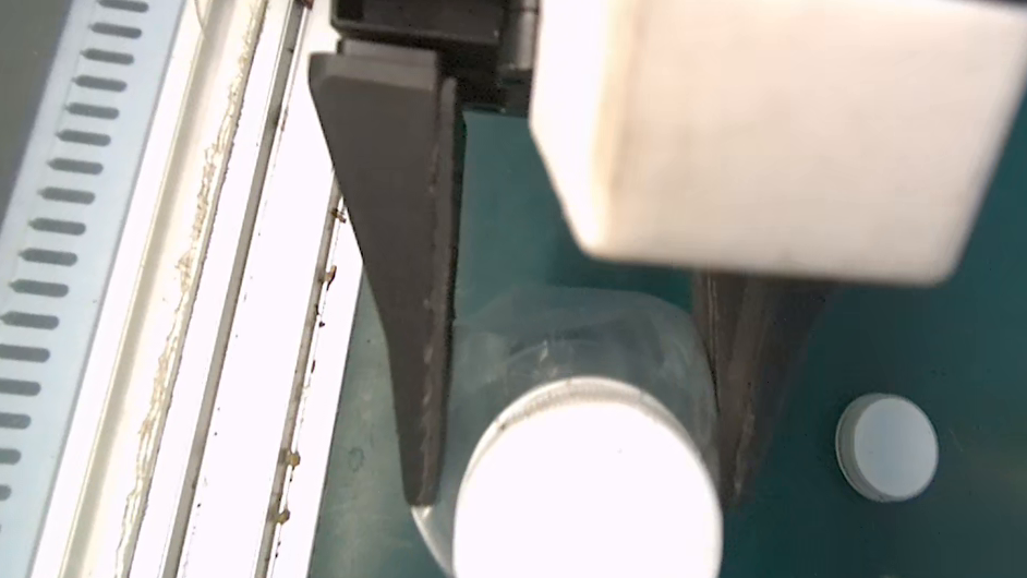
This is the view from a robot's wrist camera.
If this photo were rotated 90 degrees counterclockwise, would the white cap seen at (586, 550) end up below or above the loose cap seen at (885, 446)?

below

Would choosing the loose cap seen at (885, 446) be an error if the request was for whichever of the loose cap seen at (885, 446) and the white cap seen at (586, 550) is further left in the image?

yes

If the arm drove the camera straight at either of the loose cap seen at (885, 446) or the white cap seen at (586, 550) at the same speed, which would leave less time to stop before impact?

the white cap

